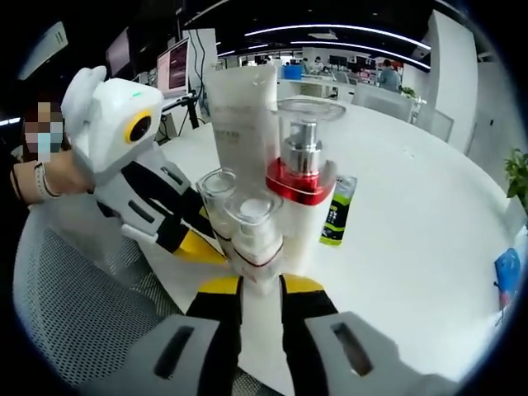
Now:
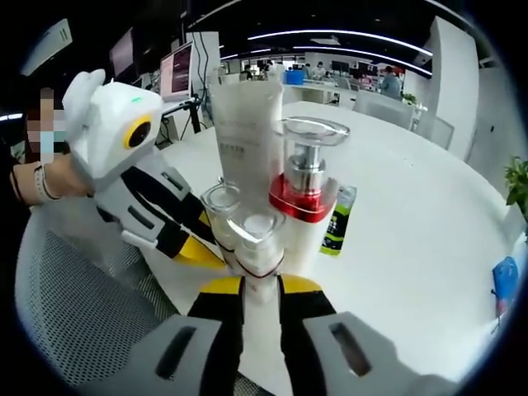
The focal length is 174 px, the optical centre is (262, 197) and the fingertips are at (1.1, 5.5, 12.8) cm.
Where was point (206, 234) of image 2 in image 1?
[206, 228]
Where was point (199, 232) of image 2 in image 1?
[198, 226]
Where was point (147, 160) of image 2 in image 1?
[147, 155]
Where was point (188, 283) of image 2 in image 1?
[188, 281]
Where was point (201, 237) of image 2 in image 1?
[201, 231]
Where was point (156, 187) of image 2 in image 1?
[156, 182]
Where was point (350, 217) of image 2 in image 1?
[350, 207]
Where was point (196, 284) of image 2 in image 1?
[196, 281]
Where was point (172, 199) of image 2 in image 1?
[171, 193]
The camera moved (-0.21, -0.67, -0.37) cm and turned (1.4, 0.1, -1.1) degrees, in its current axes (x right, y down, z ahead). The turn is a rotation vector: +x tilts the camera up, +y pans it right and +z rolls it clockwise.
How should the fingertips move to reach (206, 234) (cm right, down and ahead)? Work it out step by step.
Same point in image 1: (206, 228)
Lens distortion: small
Corrected for the turn = (206, 228) rotated by (-1.4, -0.1, 1.1) degrees = (205, 231)
Shift in y = 231 - 234 = -3 px, too small to triangulate
Estimated depth: about 16.1 cm
Right of the camera: about -5.4 cm
Down from the camera: about 3.6 cm
From the fingertips = (right, down, depth) - fingertips = (-5.4, 3.6, 16.1) - (1.1, 5.5, 12.8) = (-6.5, -1.9, 3.3) cm
Would the fingertips close on that exact spot? no
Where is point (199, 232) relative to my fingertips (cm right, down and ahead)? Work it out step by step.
Same point in image 1: (198, 226)
Lens distortion: small
Corrected for the turn = (198, 226) rotated by (-1.4, -0.1, 1.1) degrees = (197, 229)
Shift in y = 229 - 232 = -3 px, too small to triangulate
Estimated depth: about 16.1 cm
Right of the camera: about -6.2 cm
Down from the camera: about 3.4 cm
From the fingertips = (right, down, depth) - fingertips = (-6.2, 3.4, 16.1) - (1.1, 5.5, 12.8) = (-7.3, -2.1, 3.3) cm
Would the fingertips close on that exact spot? no
